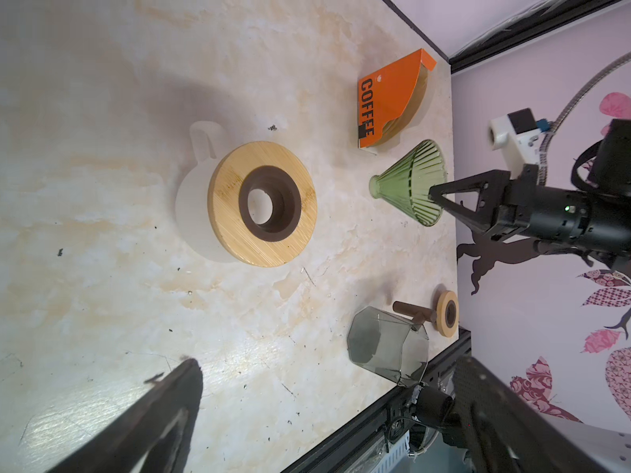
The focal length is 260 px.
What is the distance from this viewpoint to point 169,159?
0.868 feet

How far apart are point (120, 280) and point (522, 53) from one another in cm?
92.1

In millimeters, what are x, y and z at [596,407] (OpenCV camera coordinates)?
(616, 349, 564)

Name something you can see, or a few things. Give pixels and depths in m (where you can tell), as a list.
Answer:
- grey glass jug (389, 344)
- white mug (262, 202)
- small wooden ring (448, 313)
- orange holder (387, 94): 0.402 m
- green ribbed glass dripper (410, 184)

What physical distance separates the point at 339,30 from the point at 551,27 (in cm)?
55.6

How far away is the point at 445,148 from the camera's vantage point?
0.66m

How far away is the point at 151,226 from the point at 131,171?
50mm

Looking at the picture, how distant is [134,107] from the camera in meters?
0.25

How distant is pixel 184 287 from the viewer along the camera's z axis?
0.28 m

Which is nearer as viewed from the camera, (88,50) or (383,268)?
(88,50)

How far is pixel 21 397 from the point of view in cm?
20.7

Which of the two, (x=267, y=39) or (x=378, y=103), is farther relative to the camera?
(x=378, y=103)

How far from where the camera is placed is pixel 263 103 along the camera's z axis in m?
0.33

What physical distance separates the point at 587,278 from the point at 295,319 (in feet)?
2.16

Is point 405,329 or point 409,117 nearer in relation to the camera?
point 405,329

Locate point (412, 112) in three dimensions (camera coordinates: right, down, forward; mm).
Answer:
(159, -188, 415)

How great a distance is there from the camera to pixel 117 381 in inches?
9.53

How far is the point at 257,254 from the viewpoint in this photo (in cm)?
21.8
